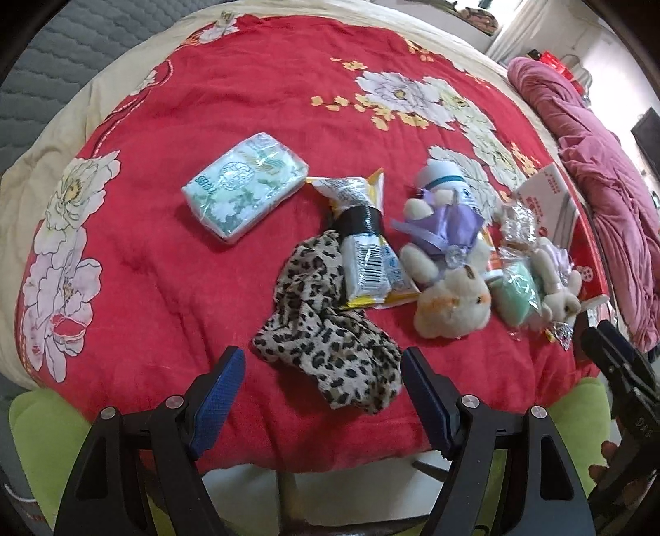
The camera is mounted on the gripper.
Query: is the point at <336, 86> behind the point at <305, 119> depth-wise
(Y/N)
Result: Y
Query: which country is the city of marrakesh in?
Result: morocco
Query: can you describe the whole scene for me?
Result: a red cloth with pale flowers is spread over a round surface, with a wrapped pack, a shiny snack packet, a leopard-print cloth and some small plush toys on it. black gripper jaws come in from the bottom edge, and a bunched pink cloth lies off to the right.
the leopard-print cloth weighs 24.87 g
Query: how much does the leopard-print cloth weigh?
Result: it weighs 24.87 g.
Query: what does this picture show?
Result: it shows an assortment of small items and plush toys on a red floral cover, with black gripper jaws in the foreground.
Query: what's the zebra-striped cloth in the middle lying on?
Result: the cloth is actually leopard print, not zebra striped, and it's lying on the red floral cover.
